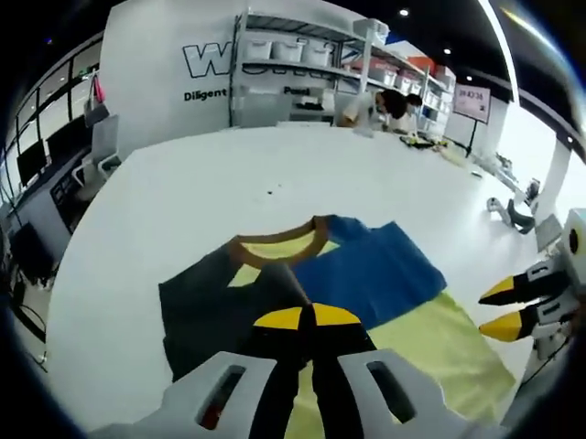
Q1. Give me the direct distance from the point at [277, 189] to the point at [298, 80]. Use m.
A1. 2.57 m

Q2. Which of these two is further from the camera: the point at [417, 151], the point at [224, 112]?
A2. the point at [224, 112]

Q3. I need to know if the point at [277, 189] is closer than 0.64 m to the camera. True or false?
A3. true

